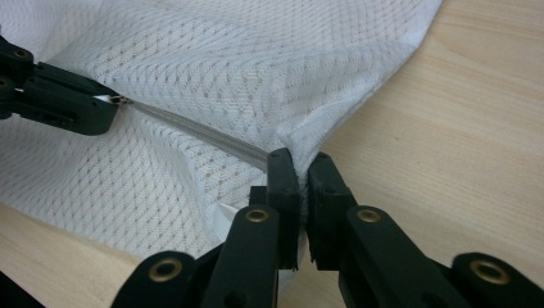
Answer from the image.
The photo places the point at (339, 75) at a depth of 14.6 cm.
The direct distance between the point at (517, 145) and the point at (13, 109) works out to 25.8 cm.
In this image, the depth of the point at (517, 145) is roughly 15.0 cm.
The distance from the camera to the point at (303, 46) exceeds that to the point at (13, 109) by 4.3 cm.
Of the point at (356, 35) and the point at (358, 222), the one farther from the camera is the point at (356, 35).
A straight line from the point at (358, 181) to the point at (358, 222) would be 9.0 cm long.
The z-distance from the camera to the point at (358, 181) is 15.5 cm.
